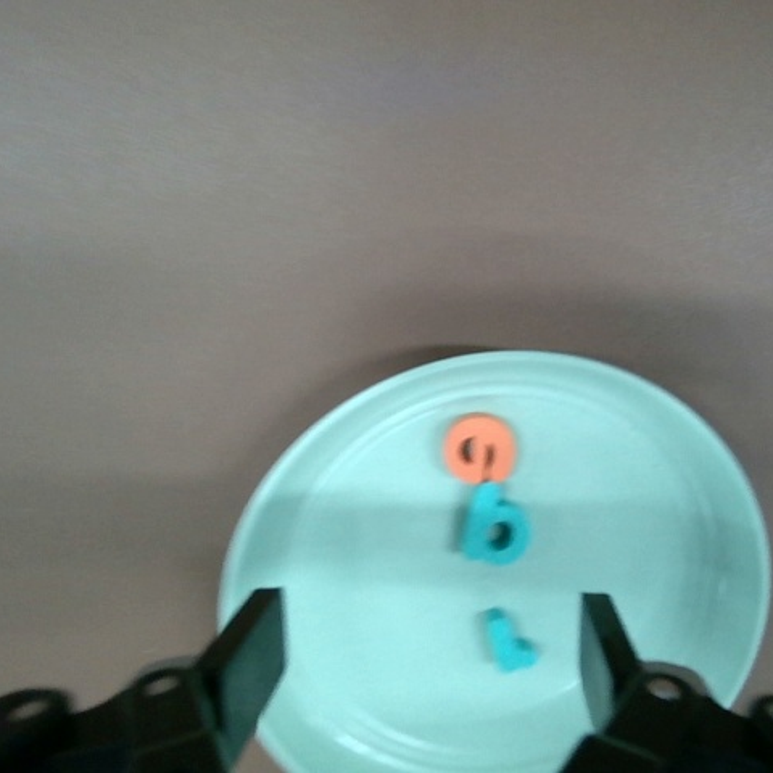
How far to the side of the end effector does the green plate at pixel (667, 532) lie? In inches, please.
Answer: 3.4 inches to the right.
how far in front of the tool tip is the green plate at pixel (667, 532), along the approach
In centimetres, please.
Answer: 7.7 centimetres.
